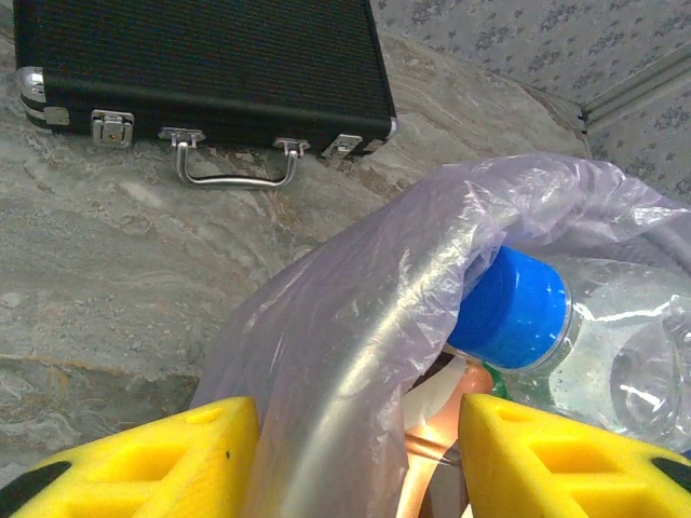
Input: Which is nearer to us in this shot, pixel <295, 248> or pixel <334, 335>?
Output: pixel <334, 335>
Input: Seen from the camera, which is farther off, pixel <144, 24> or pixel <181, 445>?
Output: pixel <144, 24>
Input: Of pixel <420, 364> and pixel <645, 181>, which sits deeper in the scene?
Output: pixel <645, 181>
